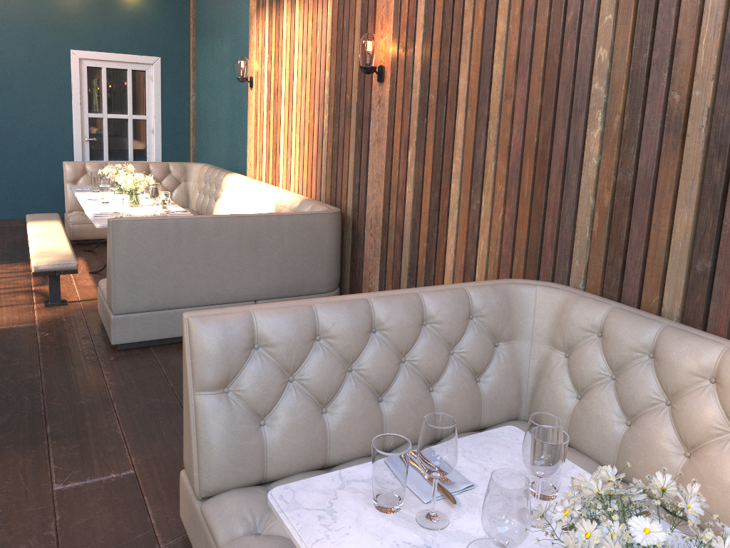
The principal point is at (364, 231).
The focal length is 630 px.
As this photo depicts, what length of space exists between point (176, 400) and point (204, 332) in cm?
147

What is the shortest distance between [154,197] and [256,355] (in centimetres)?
318

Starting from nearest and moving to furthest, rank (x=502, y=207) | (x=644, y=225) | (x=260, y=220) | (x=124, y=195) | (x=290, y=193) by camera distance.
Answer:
(x=644, y=225) → (x=502, y=207) → (x=260, y=220) → (x=124, y=195) → (x=290, y=193)

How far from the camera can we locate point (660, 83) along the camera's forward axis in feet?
8.11

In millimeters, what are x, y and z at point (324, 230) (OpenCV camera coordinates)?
(-298, -4, 4580)

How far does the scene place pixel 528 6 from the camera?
10.1ft

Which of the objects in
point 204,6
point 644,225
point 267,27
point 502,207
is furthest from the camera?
point 204,6

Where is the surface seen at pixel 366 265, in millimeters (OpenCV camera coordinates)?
(13, 254, 4665)

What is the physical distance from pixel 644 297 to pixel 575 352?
36cm

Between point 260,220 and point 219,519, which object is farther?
point 260,220

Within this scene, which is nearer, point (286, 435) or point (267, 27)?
point (286, 435)

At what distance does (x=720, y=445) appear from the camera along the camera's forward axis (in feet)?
6.71

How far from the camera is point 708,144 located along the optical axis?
2.34m

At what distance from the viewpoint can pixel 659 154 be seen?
98.9 inches

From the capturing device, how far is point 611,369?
246 centimetres

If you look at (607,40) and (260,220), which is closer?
(607,40)

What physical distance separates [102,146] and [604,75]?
7570mm

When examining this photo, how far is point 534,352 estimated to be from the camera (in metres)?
2.76

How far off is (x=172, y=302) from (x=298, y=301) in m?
2.03

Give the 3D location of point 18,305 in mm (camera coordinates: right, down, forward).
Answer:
(-2658, 565, 4845)

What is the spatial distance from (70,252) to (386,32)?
2.95 metres

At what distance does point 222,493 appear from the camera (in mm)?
2114

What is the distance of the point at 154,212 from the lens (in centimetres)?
510
